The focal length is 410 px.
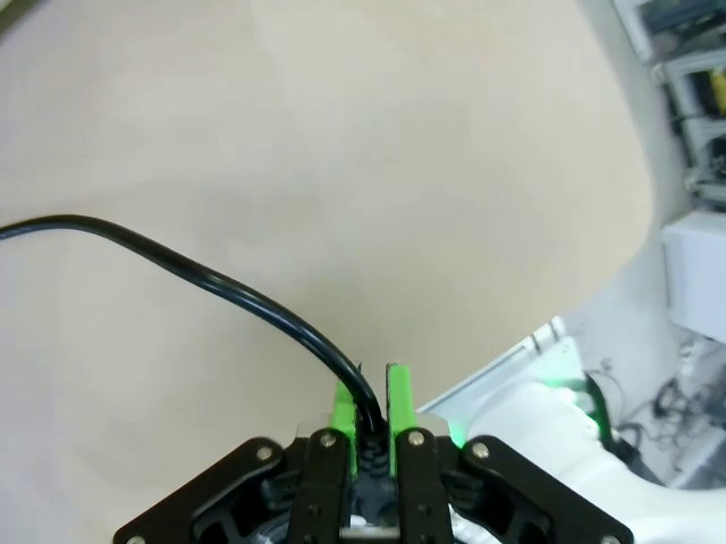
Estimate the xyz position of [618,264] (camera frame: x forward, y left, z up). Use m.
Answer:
(0.308, -0.214, 0.014)

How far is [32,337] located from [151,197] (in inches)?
5.45

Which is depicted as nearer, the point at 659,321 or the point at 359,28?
the point at 359,28

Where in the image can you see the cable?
[205,279]

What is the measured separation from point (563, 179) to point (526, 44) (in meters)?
0.11

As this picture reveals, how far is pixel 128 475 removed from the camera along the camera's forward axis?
0.26 metres

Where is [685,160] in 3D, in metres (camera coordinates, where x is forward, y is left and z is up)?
(1.382, -1.400, 0.532)

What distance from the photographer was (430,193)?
26.1 cm

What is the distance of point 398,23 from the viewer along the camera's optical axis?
0.762ft

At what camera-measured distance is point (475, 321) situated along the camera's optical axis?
0.941ft

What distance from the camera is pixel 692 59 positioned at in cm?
102.5

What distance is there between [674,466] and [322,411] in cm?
263.1

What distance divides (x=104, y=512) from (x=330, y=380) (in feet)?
0.77

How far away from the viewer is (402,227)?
26.2cm

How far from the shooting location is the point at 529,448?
37.6 cm

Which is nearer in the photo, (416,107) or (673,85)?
(416,107)

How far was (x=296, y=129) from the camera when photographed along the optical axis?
0.767ft

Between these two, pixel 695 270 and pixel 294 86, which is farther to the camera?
pixel 695 270
